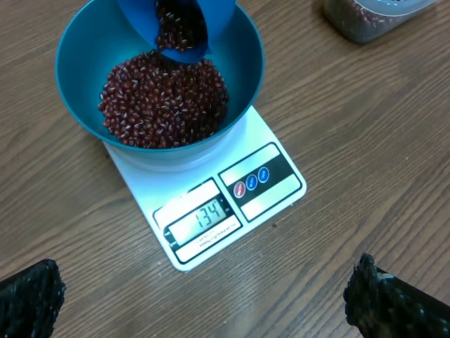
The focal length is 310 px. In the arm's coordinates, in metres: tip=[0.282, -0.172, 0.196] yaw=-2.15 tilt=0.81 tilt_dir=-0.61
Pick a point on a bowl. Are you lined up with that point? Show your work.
Bowl: pixel (82, 89)
Where the gripper would land, going straight down: (202, 281)
Offset right in the image: about -0.109 m
Offset up in the image: about 0.157 m
Image right, in the arm's axes = (cos(yaw), sin(yaw)) = (cos(-2.15), sin(-2.15)) = (-0.547, -0.837)
Image up, in the arm's axes = (-sin(yaw), cos(yaw)) = (0.837, -0.547)
Move = offset right * image right + offset up * image up = -0.109 * (-0.547, -0.837) + 0.157 * (0.837, -0.547) = (0.191, 0.005) m
New position = tip + move = (0.282, -0.172) + (0.191, 0.005) = (0.473, -0.167) m
Length of the move = sqrt(0.191^2 + 0.005^2) = 0.191 m
Lined up (within 0.02 m)? 0.191 >= 0.02, so no
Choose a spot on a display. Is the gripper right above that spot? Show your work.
Display: pixel (205, 221)
Where the gripper would land, going straight down: (202, 281)
Offset right in the image: about 0.002 m
Offset up in the image: about 0.054 m
Image right, in the arm's axes = (cos(yaw), sin(yaw)) = (cos(-2.15), sin(-2.15)) = (-0.547, -0.837)
Image up, in the arm's axes = (-sin(yaw), cos(yaw)) = (0.837, -0.547)
Move = offset right * image right + offset up * image up = 0.002 * (-0.547, -0.837) + 0.054 * (0.837, -0.547) = (0.044, -0.031) m
New position = tip + move = (0.282, -0.172) + (0.044, -0.031) = (0.326, -0.203) m
Length of the move = sqrt(0.044^2 + (-0.031)^2) = 0.054 m
Lined up (within 0.02 m)? 0.054 >= 0.02, so no
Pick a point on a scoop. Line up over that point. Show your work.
Scoop: pixel (220, 19)
Where the gripper would land, going straight down: (202, 281)
Offset right in the image: about 0.009 m
Offset up in the image: about 0.192 m
Image right, in the arm's axes = (cos(yaw), sin(yaw)) = (cos(-2.15), sin(-2.15)) = (-0.547, -0.837)
Image up, in the arm's axes = (-sin(yaw), cos(yaw)) = (0.837, -0.547)
Move = offset right * image right + offset up * image up = 0.009 * (-0.547, -0.837) + 0.192 * (0.837, -0.547) = (0.156, -0.113) m
New position = tip + move = (0.282, -0.172) + (0.156, -0.113) = (0.438, -0.285) m
Length of the move = sqrt(0.156^2 + (-0.113)^2) = 0.193 m
Lined up before moving (within 0.02 m)? 0.193 >= 0.02, so no
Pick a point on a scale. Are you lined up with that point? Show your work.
Scale: pixel (144, 178)
Where the gripper would land, going straight down: (202, 281)
Offset right in the image: about -0.058 m
Offset up in the image: about 0.094 m
Image right, in the arm's axes = (cos(yaw), sin(yaw)) = (cos(-2.15), sin(-2.15)) = (-0.547, -0.837)
Image up, in the arm's axes = (-sin(yaw), cos(yaw)) = (0.837, -0.547)
Move = offset right * image right + offset up * image up = -0.058 * (-0.547, -0.837) + 0.094 * (0.837, -0.547) = (0.110, -0.003) m
New position = tip + move = (0.282, -0.172) + (0.110, -0.003) = (0.392, -0.175) m
Length of the move = sqrt(0.110^2 + (-0.003)^2) = 0.110 m
Lined up (within 0.02 m)? 0.110 >= 0.02, so no
